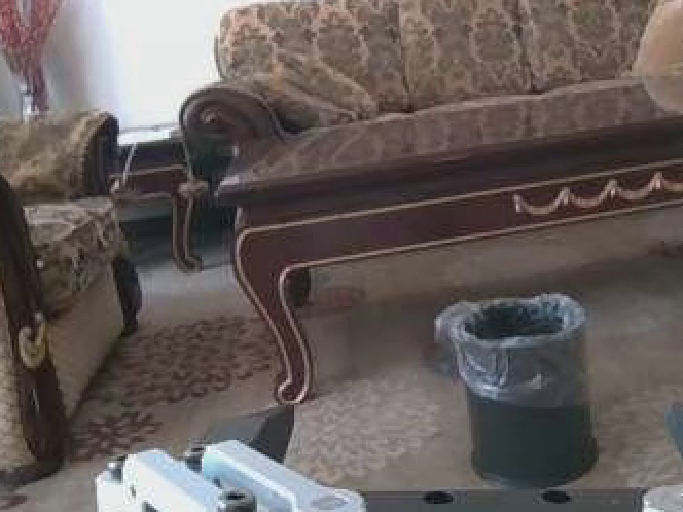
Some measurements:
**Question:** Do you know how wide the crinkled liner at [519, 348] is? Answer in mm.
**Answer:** Best guess: 211 mm.

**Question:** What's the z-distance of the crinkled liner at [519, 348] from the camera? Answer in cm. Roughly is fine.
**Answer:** Close to 130 cm.

